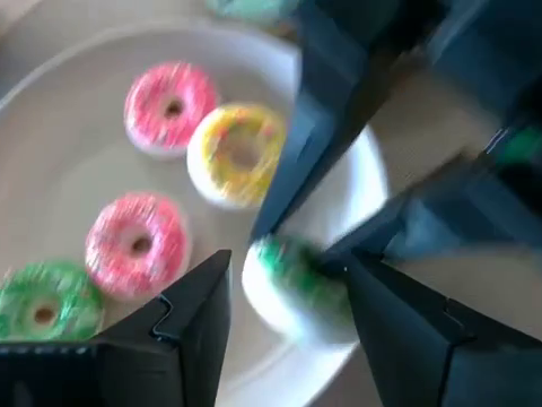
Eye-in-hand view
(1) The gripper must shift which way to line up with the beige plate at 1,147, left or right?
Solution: left
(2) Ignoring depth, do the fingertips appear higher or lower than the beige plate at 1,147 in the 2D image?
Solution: lower
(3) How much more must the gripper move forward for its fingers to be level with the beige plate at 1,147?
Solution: 88mm
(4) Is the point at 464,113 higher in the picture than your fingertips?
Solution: yes
